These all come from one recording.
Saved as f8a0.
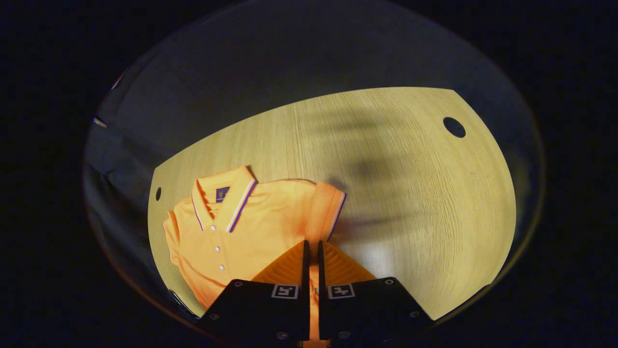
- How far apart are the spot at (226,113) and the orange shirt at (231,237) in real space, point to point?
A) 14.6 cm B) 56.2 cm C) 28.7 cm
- C) 28.7 cm
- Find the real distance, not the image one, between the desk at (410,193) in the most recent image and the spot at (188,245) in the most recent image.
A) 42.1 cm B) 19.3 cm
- A) 42.1 cm
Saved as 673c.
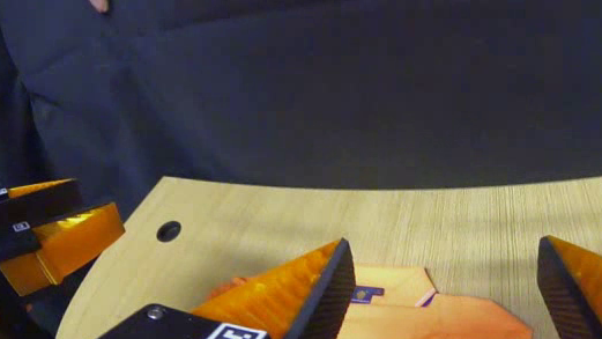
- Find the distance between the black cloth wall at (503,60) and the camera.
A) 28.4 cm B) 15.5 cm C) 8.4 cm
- A) 28.4 cm
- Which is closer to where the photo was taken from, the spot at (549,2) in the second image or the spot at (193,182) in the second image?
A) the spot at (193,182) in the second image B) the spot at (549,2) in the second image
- B) the spot at (549,2) in the second image
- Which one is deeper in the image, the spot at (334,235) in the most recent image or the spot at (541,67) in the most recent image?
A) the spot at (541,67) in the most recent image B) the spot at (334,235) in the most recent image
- B) the spot at (334,235) in the most recent image
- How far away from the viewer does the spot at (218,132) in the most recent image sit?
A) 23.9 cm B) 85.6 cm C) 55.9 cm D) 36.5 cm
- C) 55.9 cm
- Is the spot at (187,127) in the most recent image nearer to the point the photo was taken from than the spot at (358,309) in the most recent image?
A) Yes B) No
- B) No
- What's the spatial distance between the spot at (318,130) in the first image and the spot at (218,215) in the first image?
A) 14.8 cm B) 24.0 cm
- B) 24.0 cm
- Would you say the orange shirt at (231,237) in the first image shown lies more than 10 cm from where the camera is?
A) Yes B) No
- A) Yes
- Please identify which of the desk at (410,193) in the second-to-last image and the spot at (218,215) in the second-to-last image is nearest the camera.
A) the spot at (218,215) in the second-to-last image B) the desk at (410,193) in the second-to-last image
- B) the desk at (410,193) in the second-to-last image
